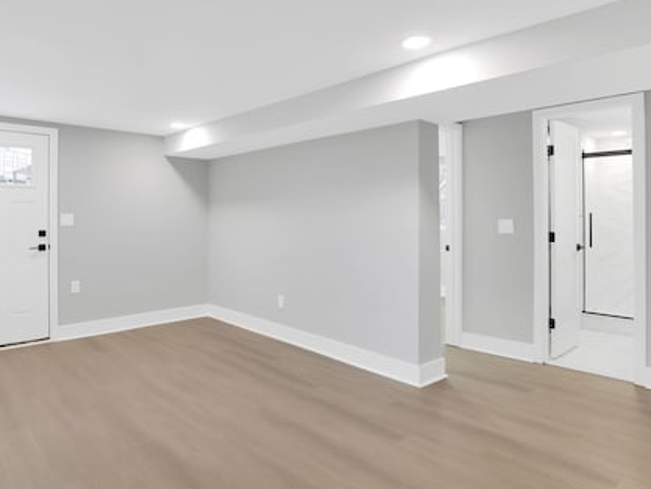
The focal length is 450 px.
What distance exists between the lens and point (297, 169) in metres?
4.74

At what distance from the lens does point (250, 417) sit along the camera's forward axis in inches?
119

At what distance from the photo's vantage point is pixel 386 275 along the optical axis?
155 inches

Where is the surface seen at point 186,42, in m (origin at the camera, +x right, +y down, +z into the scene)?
(-0.84, -1.21, 2.54)

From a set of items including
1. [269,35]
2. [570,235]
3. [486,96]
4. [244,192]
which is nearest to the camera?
[269,35]

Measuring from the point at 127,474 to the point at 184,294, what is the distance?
3573 millimetres

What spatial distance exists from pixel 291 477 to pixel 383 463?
1.68ft

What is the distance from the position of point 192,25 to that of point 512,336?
3757 millimetres

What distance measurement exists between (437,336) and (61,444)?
284 cm

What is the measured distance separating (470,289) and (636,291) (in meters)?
1.32

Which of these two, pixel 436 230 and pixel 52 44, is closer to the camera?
pixel 52 44

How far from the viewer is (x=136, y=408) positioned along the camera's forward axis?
3097mm

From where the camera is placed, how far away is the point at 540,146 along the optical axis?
409 centimetres

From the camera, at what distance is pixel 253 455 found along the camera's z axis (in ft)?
8.36

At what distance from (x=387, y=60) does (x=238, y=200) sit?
3093 millimetres

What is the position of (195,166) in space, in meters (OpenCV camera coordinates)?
(-1.77, -1.07, 5.85)

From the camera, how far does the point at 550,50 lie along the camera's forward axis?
2.37 meters

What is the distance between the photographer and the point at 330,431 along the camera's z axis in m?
2.86

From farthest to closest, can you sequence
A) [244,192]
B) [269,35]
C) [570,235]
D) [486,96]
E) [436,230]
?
1. [244,192]
2. [570,235]
3. [436,230]
4. [486,96]
5. [269,35]

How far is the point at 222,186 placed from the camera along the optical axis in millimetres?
5750

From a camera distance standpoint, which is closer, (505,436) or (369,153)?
(505,436)

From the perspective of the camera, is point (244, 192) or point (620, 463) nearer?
point (620, 463)

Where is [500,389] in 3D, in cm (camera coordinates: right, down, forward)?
(130, 108, 360)
